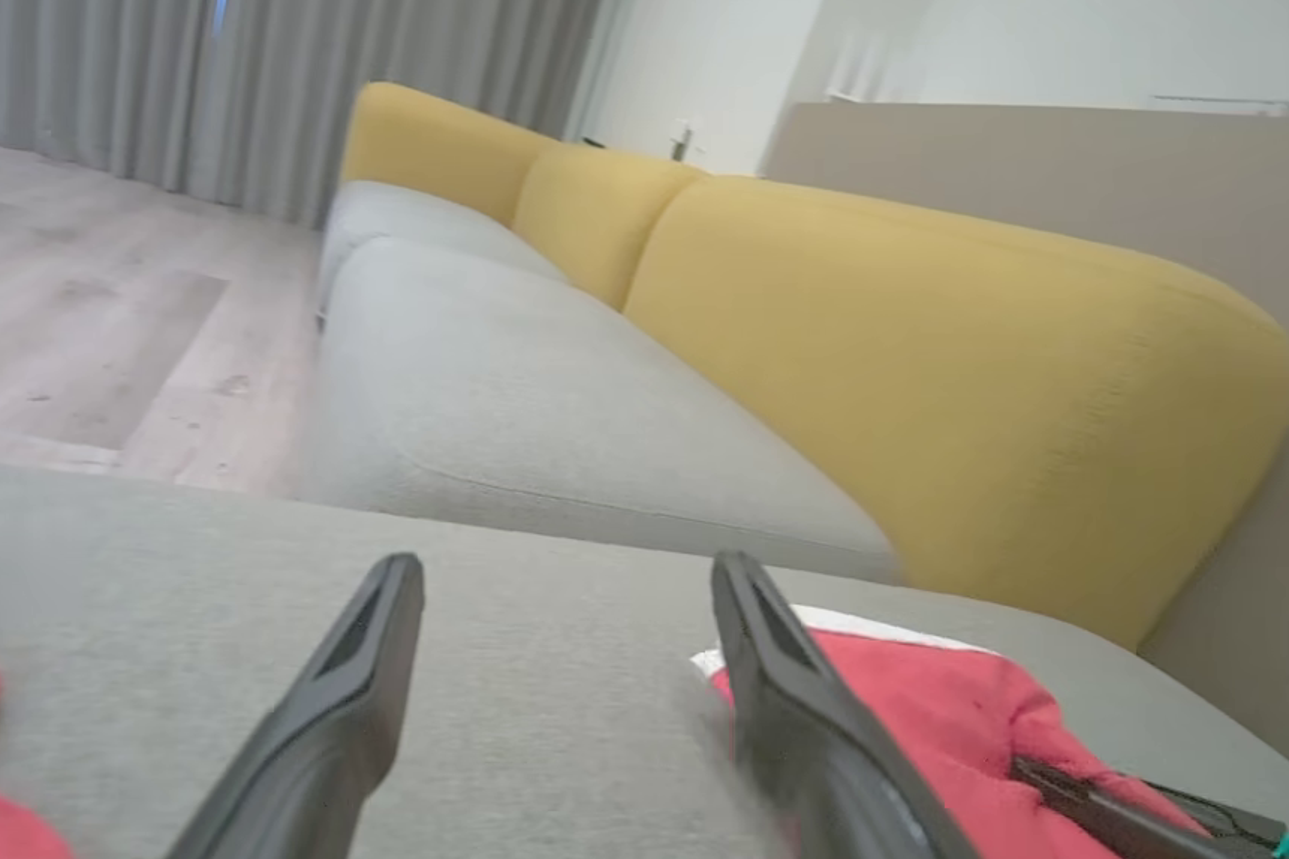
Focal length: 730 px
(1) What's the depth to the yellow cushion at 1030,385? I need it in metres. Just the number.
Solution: 0.703
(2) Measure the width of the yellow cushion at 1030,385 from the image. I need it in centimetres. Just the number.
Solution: 39.5
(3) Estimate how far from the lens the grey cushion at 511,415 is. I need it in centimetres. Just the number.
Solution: 64.6
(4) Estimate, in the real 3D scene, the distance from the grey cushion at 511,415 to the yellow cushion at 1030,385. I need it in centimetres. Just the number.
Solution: 50.5
